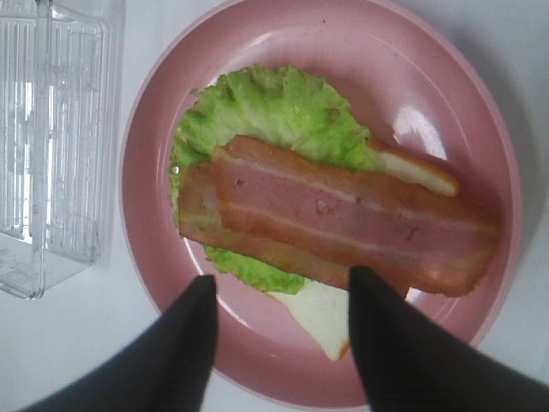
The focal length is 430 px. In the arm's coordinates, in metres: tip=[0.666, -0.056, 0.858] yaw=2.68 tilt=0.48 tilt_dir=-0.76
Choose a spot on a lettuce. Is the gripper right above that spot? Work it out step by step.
Lettuce: at (286, 106)
Spot straight below the gripper: (352, 222)
Error right in the picture: about -0.038 m
Error up in the picture: about 0.050 m
Picture right, in the arm's axes = (cos(yaw), sin(yaw)) = (cos(2.68), sin(2.68)) = (-0.895, 0.445)
Picture up, in the arm's axes = (-sin(yaw), cos(yaw)) = (-0.445, -0.895)
Move = error right * picture right + error up * picture up = -0.038 * (-0.895, 0.445) + 0.050 * (-0.445, -0.895) = (0.012, -0.062) m
Target = tip + move = (0.666, -0.056) + (0.012, -0.062) = (0.678, -0.118) m
Length of the move = sqrt(0.012^2 + (-0.062)^2) = 0.063 m
Lined up (within 0.02 m)? 0.063 >= 0.02, so no
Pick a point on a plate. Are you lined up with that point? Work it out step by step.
Plate: at (410, 86)
Spot straight below the gripper: (352, 222)
Error right in the picture: about 0.016 m
Error up in the picture: about 0.060 m
Picture right, in the arm's axes = (cos(yaw), sin(yaw)) = (cos(2.68), sin(2.68)) = (-0.895, 0.445)
Picture up, in the arm's axes = (-sin(yaw), cos(yaw)) = (-0.445, -0.895)
Move = error right * picture right + error up * picture up = 0.016 * (-0.895, 0.445) + 0.060 * (-0.445, -0.895) = (-0.041, -0.047) m
Target = tip + move = (0.666, -0.056) + (-0.041, -0.047) = (0.625, -0.103) m
Length of the move = sqrt((-0.041)^2 + (-0.047)^2) = 0.062 m
Lined up (within 0.02 m)? 0.062 >= 0.02, so no
